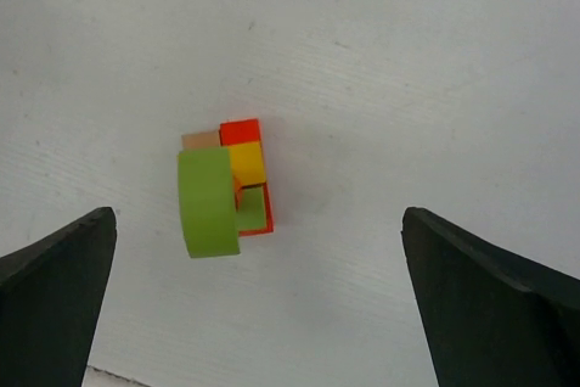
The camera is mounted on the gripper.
| side shift to align with the tower located at [223, 191] (mm; count right as positive) | -18 |
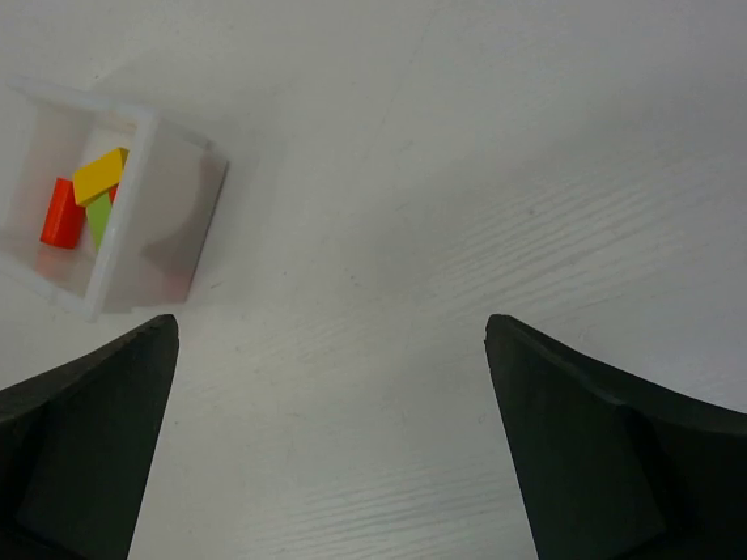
| side shift to align with the yellow block located at [101, 173] (mm; positive means right) | -160 |
